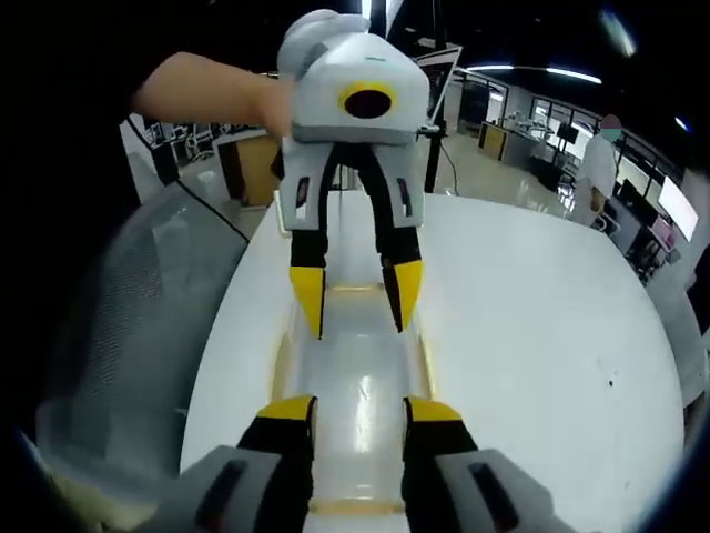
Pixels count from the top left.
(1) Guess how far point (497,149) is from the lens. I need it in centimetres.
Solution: 331 centimetres
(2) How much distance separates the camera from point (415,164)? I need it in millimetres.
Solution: 141 millimetres
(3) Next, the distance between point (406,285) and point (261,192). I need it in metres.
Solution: 2.10 metres
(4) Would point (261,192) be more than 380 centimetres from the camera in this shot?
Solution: no
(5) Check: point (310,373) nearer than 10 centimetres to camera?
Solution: no
